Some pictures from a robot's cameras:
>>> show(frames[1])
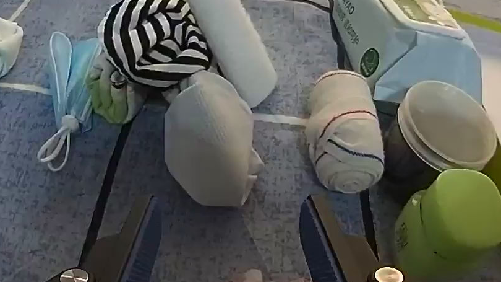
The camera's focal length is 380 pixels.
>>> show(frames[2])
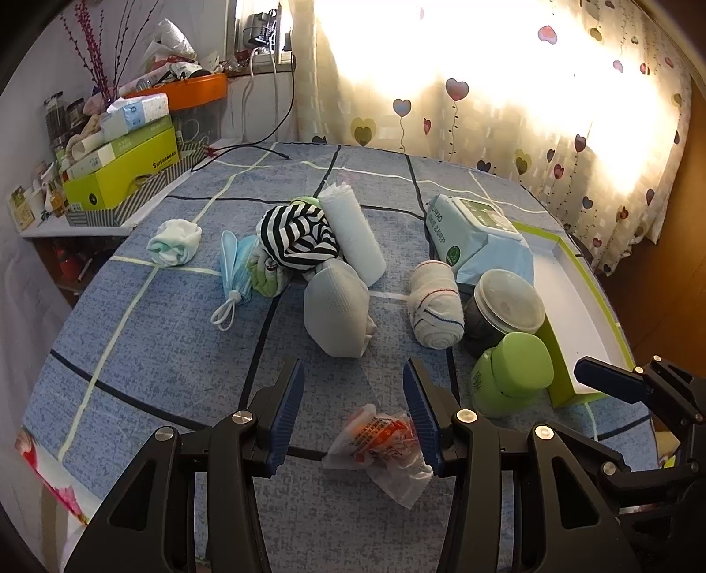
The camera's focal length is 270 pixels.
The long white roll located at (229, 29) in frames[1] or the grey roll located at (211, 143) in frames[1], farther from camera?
the long white roll
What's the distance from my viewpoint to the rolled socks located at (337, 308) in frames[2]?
20.0 cm
